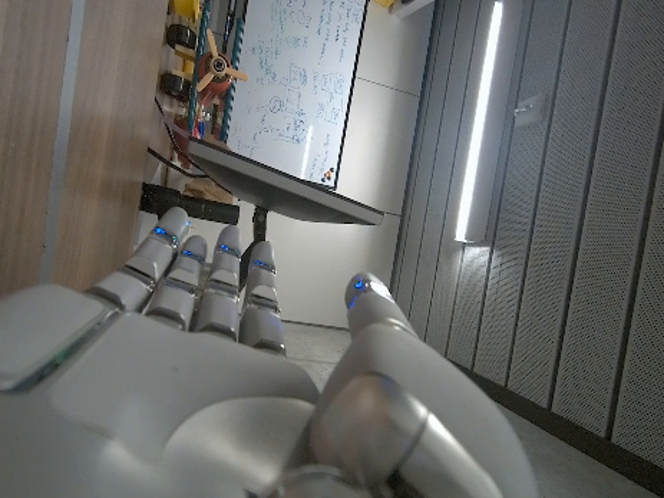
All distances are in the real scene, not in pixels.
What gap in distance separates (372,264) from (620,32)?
159.0 cm

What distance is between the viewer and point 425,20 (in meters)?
2.557

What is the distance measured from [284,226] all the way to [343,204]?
172.7 centimetres

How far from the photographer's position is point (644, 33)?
1416mm

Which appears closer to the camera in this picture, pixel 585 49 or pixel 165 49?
pixel 165 49

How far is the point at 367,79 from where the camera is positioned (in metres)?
2.420

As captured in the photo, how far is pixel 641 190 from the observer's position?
1333mm

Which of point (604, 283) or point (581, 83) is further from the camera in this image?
point (581, 83)

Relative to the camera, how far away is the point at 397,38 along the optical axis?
2.486 meters

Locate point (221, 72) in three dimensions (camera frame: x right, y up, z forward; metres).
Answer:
(-0.234, 0.342, 0.643)

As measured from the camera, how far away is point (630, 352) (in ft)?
4.167

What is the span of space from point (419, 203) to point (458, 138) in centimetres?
44.2

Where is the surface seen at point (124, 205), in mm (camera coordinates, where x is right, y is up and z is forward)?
(-273, 53, 378)

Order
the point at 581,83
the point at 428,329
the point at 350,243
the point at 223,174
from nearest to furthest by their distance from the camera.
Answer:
the point at 223,174
the point at 581,83
the point at 428,329
the point at 350,243

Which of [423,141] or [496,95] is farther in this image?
[423,141]

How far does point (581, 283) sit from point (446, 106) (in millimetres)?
1363

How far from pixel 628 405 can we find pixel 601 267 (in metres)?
0.446

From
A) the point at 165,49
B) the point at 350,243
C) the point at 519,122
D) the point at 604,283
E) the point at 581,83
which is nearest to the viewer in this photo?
the point at 165,49

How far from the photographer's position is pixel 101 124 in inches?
10.80

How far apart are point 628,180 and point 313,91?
5.149ft

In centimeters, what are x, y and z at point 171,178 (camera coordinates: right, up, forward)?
(-44.9, 18.2, 82.6)

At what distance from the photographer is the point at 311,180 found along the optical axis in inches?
83.36

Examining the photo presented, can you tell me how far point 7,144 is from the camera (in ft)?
0.502
